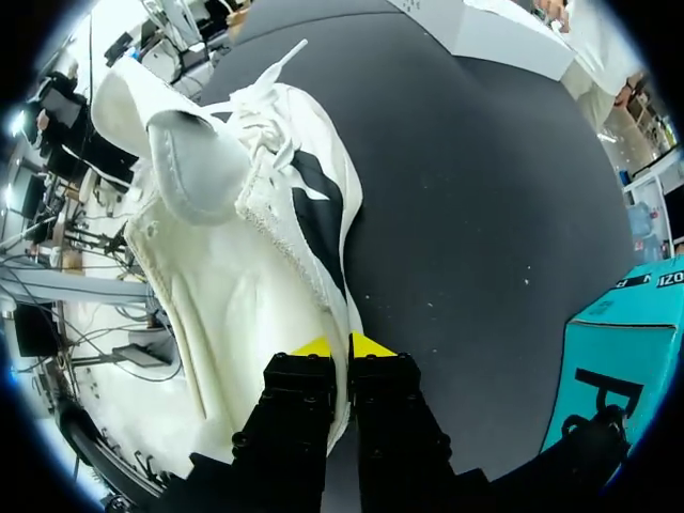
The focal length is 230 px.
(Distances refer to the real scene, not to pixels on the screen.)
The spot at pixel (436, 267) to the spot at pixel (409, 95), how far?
19.1 centimeters.

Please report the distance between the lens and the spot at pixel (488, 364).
15.3 centimeters.

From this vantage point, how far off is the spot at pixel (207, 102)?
24.2 centimeters.

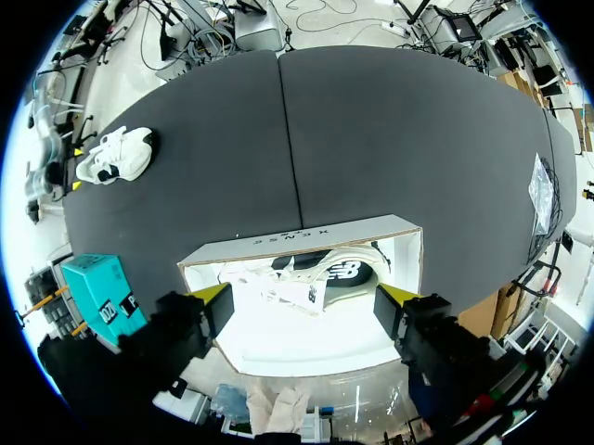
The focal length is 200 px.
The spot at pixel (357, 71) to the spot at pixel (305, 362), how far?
61.3 centimeters.

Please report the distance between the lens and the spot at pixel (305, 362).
35.0 centimeters.

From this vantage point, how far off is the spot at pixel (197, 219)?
35.6 centimeters.

